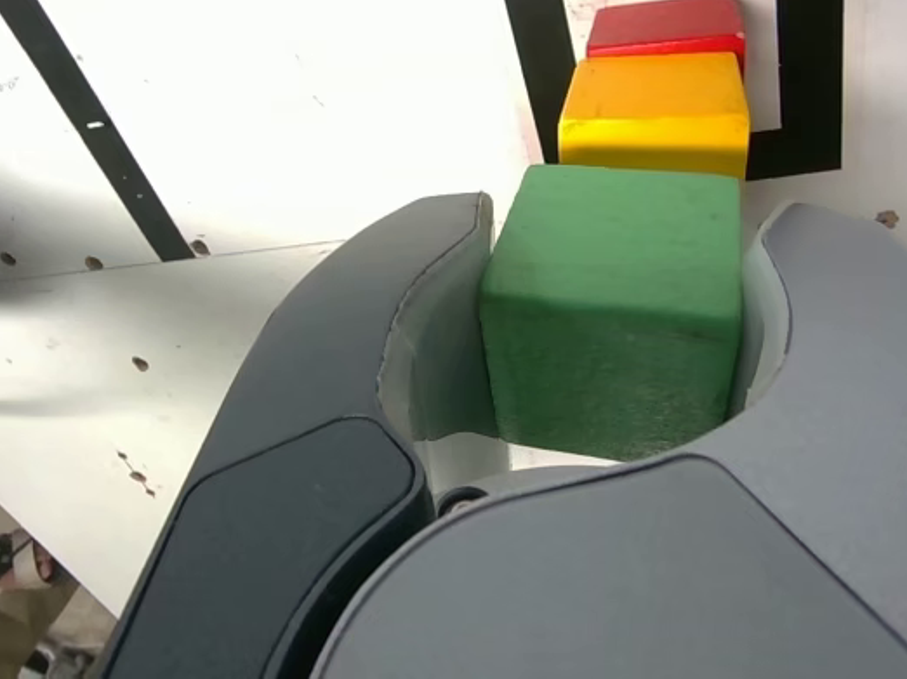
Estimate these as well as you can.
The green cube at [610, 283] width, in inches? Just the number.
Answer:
1.5
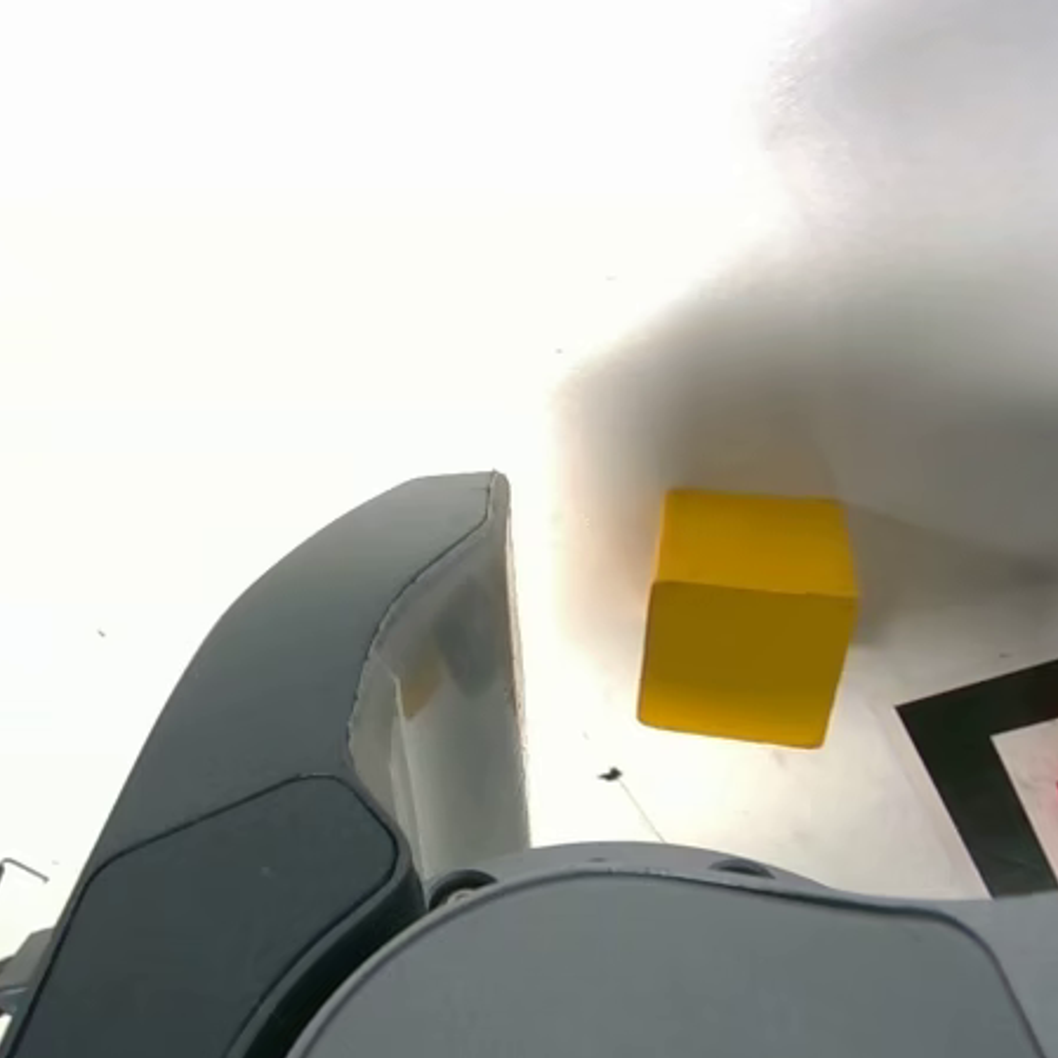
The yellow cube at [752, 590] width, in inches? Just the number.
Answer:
1.5
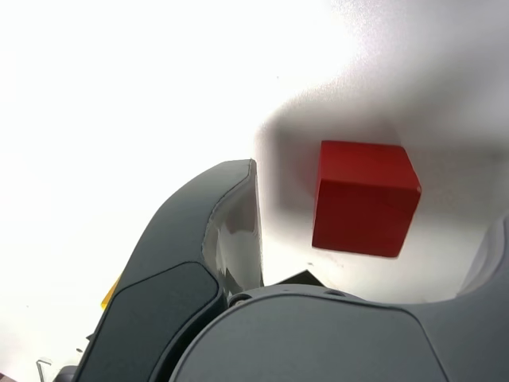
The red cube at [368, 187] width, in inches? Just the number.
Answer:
1.6
